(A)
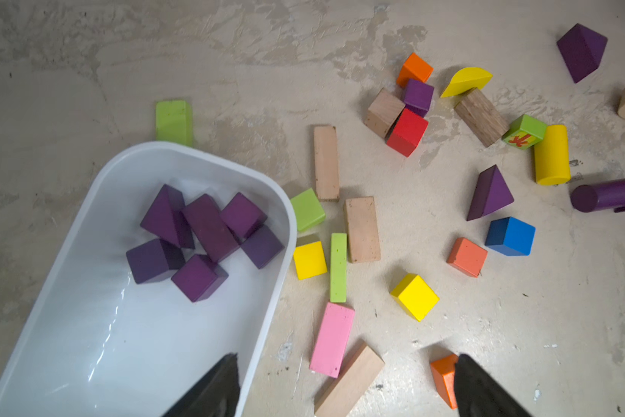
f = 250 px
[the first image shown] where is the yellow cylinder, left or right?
right
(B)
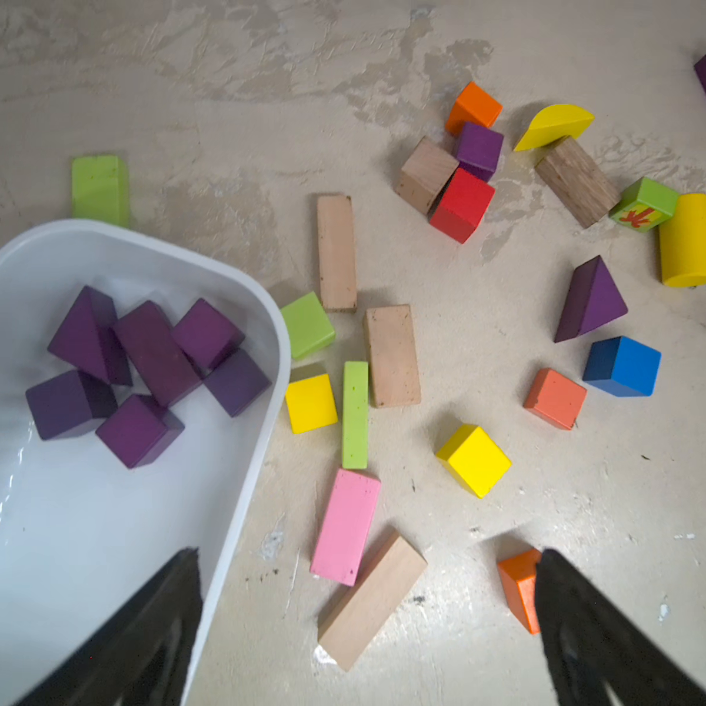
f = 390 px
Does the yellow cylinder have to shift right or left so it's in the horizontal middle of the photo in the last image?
left
